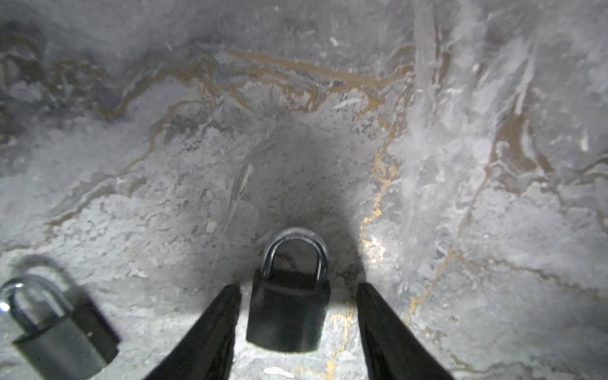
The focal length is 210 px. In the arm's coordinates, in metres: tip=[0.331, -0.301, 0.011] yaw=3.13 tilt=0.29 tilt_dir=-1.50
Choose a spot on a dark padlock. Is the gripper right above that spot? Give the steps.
Dark padlock: pixel (287, 316)
Going straight down, the gripper lands at: (297, 300)
Error right in the image ≈ -0.003 m
Error up in the image ≈ 0.002 m
Image right, in the arm's axes = (cos(yaw), sin(yaw)) = (cos(3.13), sin(3.13)) = (-1.000, 0.012)
Image up, in the arm's axes = (-sin(yaw), cos(yaw)) = (-0.012, -1.000)
Move = error right × image right + error up × image up = -0.003 × (-1.000, 0.012) + 0.002 × (-0.012, -1.000) = (0.003, -0.002) m
Goal = tip + move = (0.331, -0.301) + (0.003, -0.002) = (0.334, -0.303) m
Length of the move = √(0.003² + (-0.002)²) = 0.004 m
Lined up (within 0.02 m)? 0.004 < 0.02, so yes
